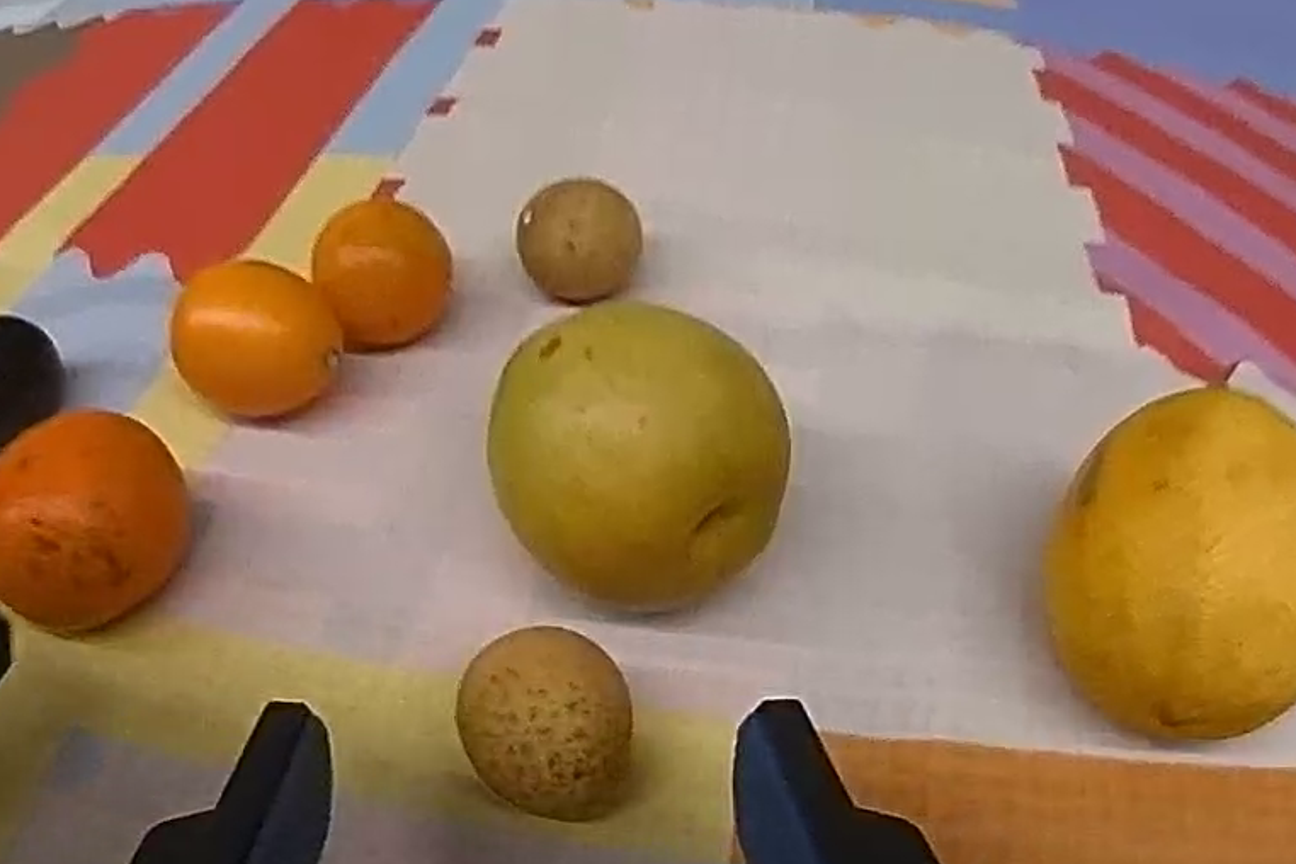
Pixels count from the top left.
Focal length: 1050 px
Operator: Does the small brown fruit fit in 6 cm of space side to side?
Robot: yes
